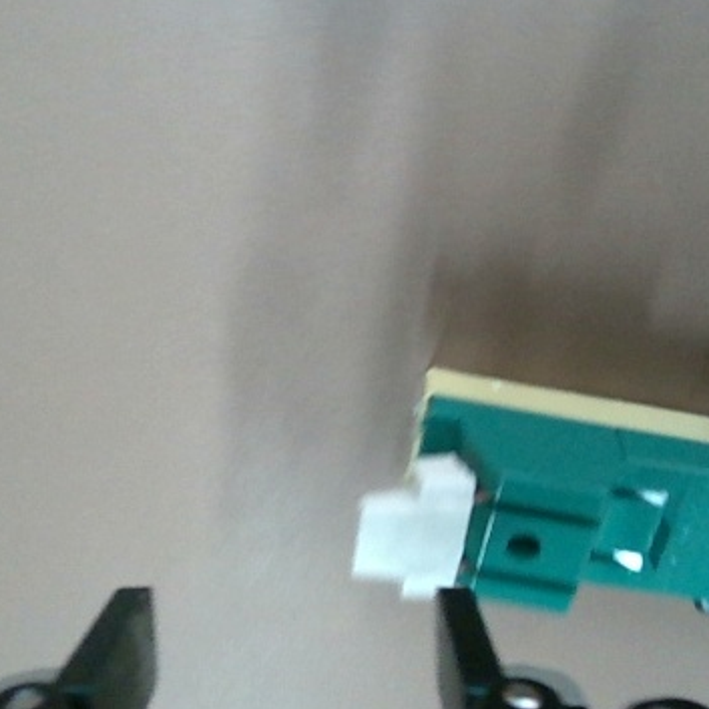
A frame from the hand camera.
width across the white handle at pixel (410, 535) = 28 mm
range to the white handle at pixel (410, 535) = 200 mm
